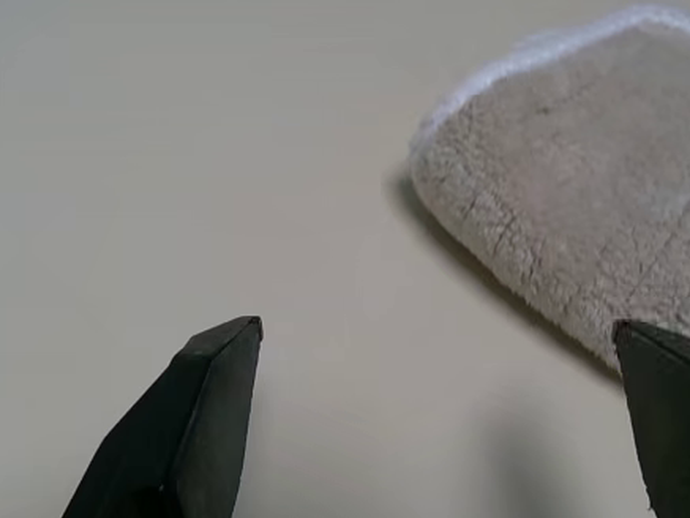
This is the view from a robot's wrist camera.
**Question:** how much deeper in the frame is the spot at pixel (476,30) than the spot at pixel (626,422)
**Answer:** about 15.5cm

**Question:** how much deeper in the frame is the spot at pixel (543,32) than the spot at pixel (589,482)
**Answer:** about 17.1cm

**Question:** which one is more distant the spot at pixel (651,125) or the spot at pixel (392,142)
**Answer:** the spot at pixel (392,142)

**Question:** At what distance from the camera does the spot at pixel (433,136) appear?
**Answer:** about 20.7cm

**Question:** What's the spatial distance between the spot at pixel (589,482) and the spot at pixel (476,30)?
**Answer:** about 24.3cm

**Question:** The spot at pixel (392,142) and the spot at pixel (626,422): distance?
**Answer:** about 13.7cm

